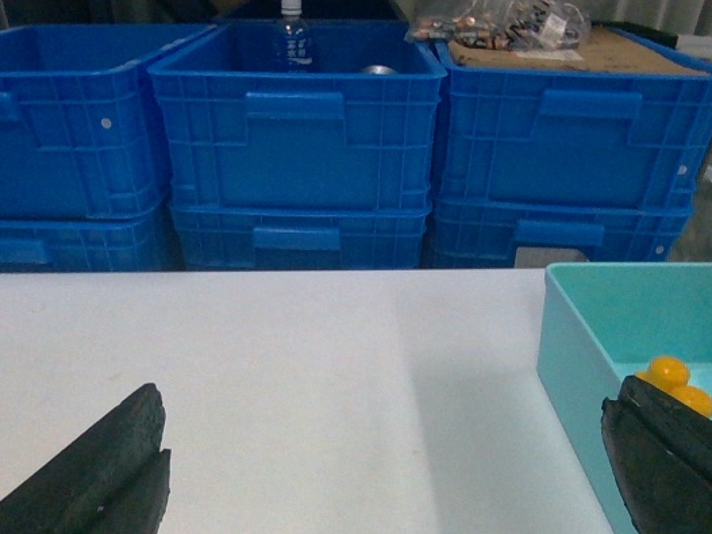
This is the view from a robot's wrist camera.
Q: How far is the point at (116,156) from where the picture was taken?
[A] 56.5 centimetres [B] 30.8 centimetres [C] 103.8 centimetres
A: A
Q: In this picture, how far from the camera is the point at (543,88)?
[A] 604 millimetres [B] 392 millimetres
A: A
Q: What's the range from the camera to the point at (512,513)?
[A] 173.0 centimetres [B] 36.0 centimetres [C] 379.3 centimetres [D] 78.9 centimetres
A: B
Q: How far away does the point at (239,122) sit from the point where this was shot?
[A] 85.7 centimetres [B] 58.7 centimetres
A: B
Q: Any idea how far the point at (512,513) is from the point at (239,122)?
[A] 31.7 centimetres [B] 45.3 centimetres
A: B
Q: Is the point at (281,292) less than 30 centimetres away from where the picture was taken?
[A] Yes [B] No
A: B
